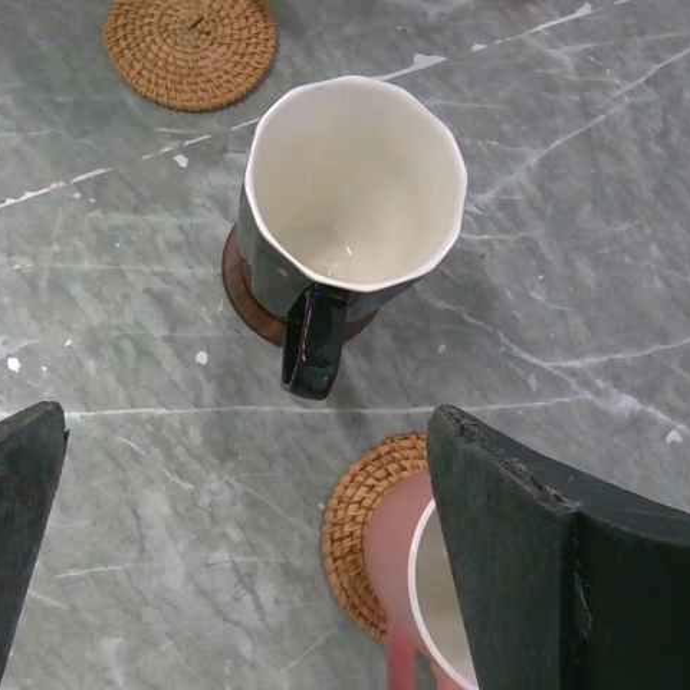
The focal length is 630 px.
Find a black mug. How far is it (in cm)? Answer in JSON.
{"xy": [357, 178], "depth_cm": 28.3}
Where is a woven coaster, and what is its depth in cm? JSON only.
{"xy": [191, 49], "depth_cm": 35.8}
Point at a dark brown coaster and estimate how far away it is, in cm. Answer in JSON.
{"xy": [229, 269], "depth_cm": 33.3}
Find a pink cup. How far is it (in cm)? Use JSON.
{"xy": [403, 539], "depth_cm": 22.5}
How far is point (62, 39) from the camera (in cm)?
35.6
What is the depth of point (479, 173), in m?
0.367
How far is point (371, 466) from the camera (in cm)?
32.1
